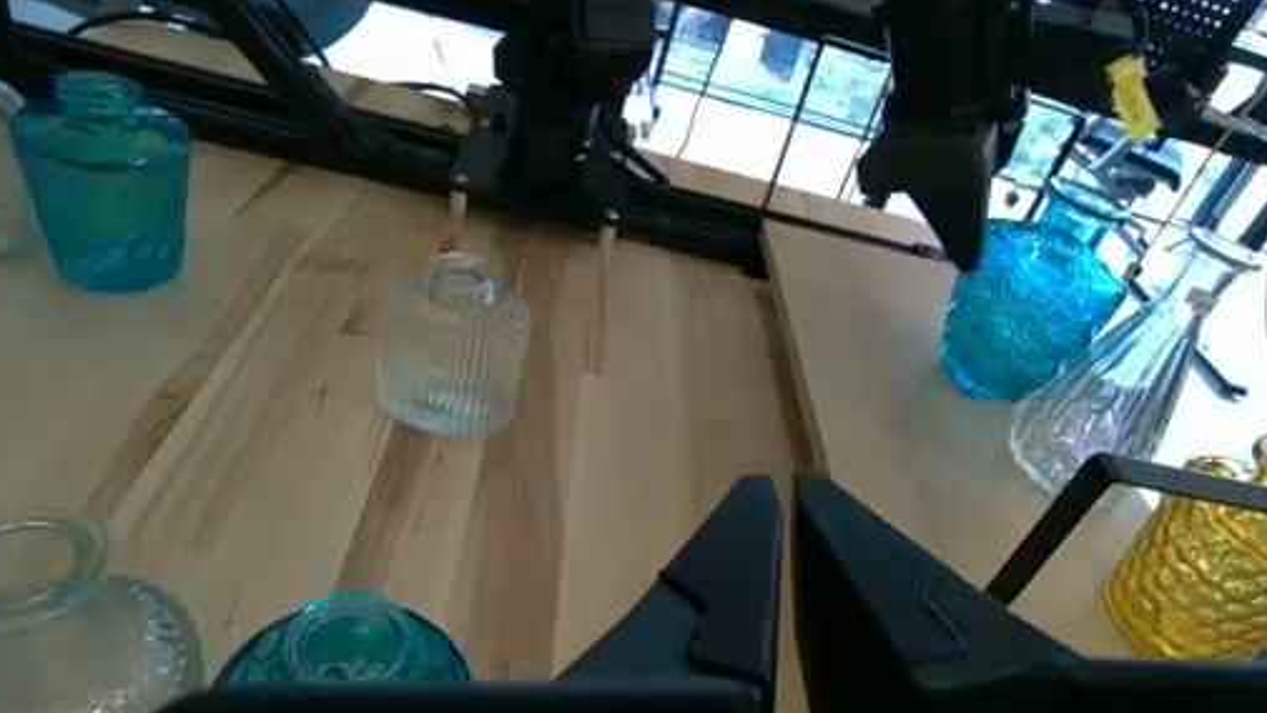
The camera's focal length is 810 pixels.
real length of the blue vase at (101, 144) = 10.4 centimetres
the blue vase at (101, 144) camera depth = 37.0 centimetres
